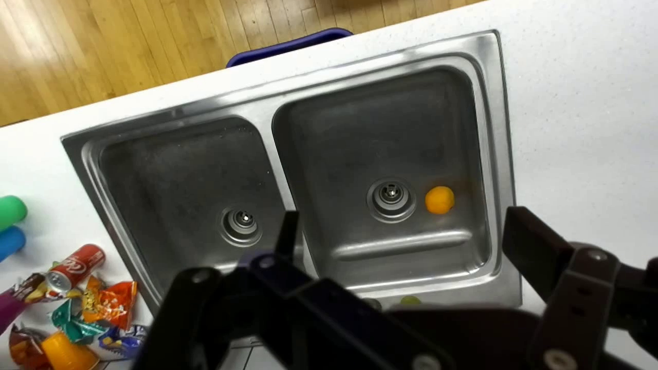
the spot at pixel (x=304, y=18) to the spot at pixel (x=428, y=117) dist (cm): 87.9
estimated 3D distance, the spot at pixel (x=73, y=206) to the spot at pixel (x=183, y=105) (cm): 36.5
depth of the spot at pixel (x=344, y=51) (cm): 62.0
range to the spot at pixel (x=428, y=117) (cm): 76.8
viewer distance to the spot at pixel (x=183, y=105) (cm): 68.9
